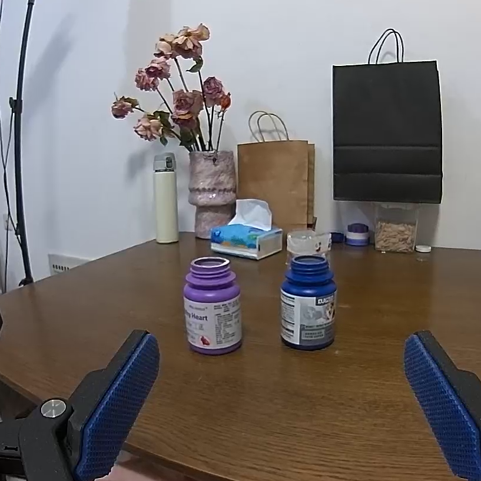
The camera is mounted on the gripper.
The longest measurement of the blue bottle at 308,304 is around 10.7 centimetres.
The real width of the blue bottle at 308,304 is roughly 6.2 centimetres.
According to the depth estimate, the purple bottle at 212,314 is 36.8 centimetres from the camera.
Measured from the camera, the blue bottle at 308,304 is 38.1 centimetres away.
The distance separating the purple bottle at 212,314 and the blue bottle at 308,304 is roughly 10.2 centimetres.
